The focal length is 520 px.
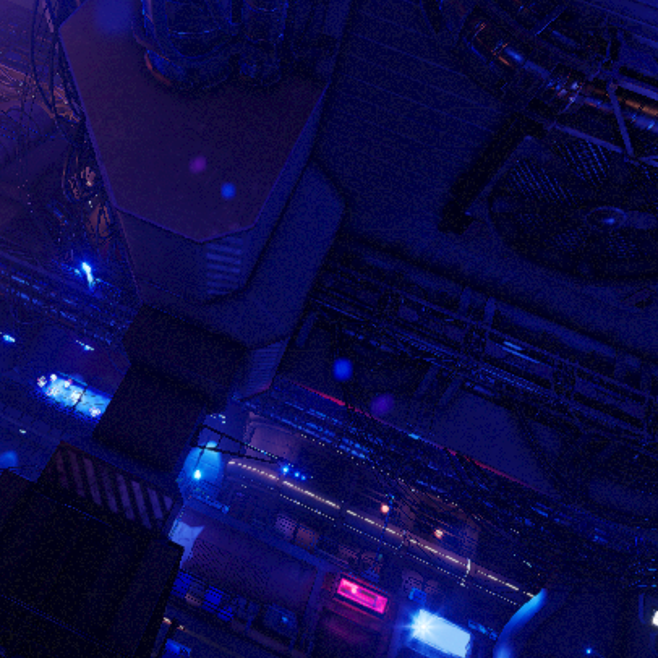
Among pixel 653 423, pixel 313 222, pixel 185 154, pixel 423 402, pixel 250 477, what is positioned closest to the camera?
pixel 185 154

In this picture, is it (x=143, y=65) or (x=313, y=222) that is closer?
(x=143, y=65)

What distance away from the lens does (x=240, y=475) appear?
136 ft

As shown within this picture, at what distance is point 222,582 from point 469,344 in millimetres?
25560

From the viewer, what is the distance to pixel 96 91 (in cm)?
971

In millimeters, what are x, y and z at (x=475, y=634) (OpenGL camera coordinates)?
(8552, -18138, -34971)

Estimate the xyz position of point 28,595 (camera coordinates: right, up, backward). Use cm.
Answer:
(-580, -504, -1005)

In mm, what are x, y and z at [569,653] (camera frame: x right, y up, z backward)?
(13627, -18484, -34250)

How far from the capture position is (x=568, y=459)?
59.0ft

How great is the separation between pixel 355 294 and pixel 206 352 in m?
4.37

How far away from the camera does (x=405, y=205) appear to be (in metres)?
14.5

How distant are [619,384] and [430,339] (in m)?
5.16

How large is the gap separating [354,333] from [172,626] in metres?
10.0

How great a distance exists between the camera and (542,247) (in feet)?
43.6

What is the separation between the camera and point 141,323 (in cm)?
1286

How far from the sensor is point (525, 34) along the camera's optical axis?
22.5 feet

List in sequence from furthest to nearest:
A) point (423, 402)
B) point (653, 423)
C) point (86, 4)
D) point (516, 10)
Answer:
point (423, 402) > point (653, 423) > point (86, 4) > point (516, 10)

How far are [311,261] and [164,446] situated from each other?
236 inches

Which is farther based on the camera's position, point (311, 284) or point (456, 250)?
point (456, 250)

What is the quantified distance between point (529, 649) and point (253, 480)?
780 inches

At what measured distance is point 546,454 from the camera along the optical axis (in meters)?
18.2

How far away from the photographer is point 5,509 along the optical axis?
407 inches

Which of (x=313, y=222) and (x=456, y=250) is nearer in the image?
(x=313, y=222)
